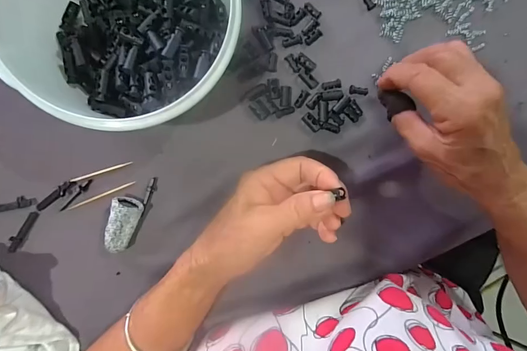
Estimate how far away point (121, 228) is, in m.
0.27
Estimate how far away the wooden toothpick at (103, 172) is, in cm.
28.6
